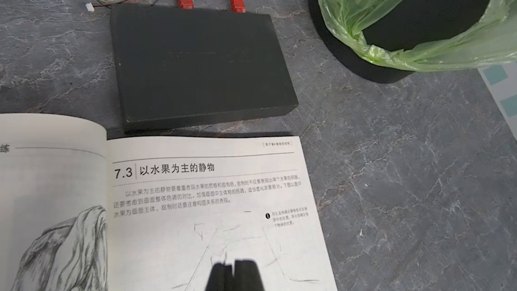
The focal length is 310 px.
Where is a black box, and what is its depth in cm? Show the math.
Position in the image: (199, 61)
Endpoints: (198, 9), (210, 123)
Apparent span = √((210 − 198)² + (123 − 9)²) = 115 px
True span ≈ 10.4 cm
Distance from the camera = focal length × true span ÷ apparent span = 310 × 10.4 ÷ 115 = 28.0 cm
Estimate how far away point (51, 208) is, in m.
0.174
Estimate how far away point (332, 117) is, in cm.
34.3
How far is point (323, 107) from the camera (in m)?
0.343
